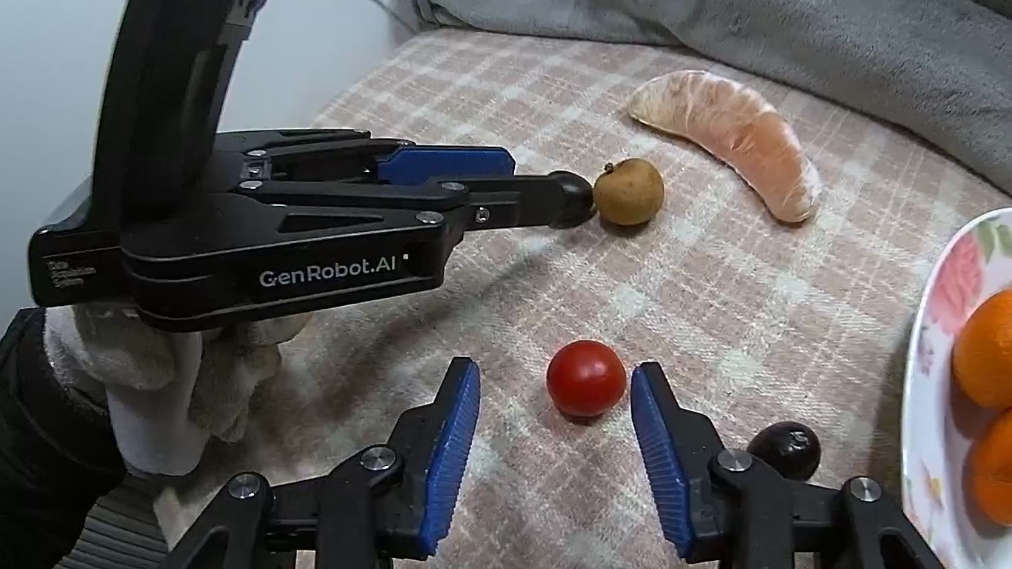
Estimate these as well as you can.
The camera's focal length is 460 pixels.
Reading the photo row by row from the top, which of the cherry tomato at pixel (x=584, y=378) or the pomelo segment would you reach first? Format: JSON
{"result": "the pomelo segment"}

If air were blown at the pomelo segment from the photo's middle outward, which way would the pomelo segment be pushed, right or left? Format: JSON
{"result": "right"}

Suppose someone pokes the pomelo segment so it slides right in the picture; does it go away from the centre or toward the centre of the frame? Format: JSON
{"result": "away from the centre"}

